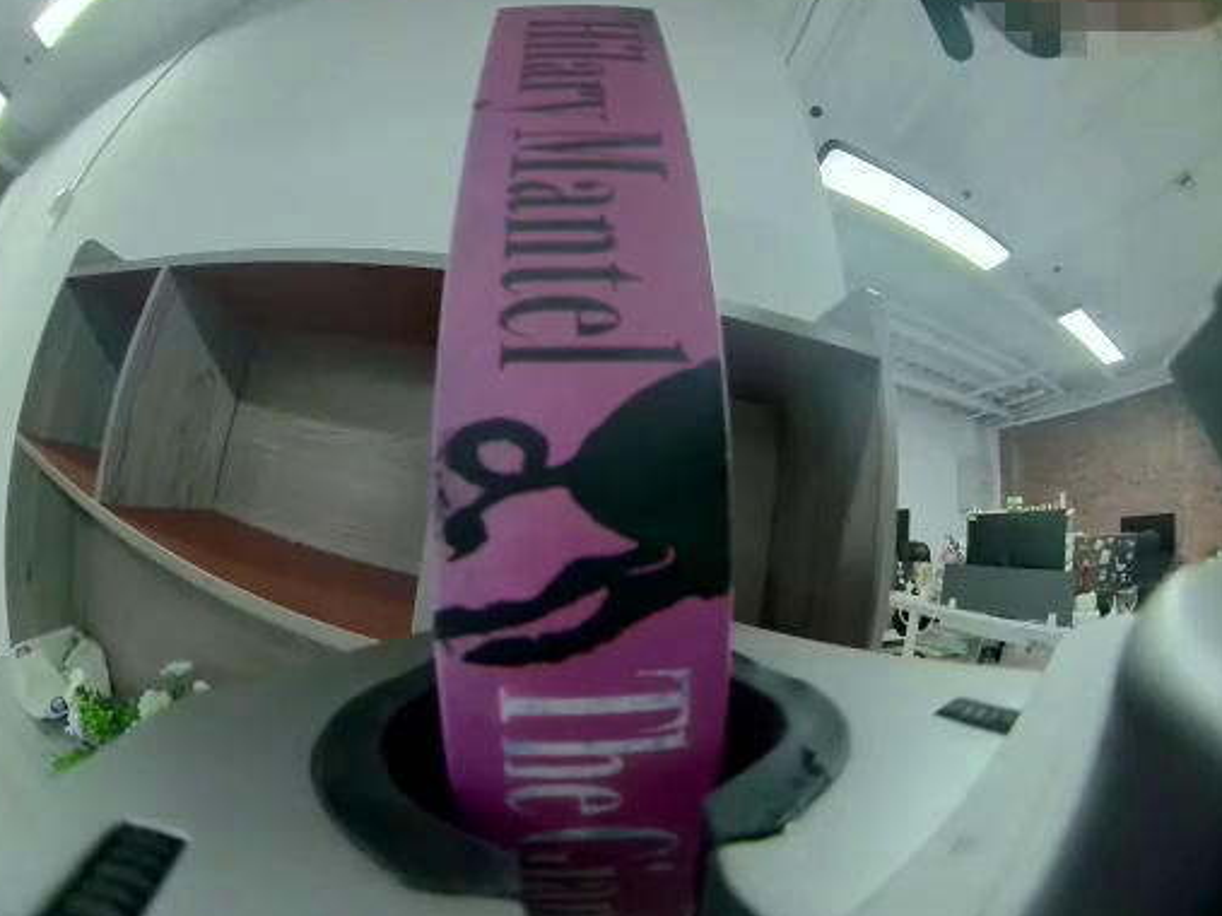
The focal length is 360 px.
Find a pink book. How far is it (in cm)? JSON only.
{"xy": [584, 562], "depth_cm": 6.4}
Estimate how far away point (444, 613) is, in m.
0.061
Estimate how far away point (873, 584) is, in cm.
17.6
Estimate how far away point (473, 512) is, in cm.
6.5
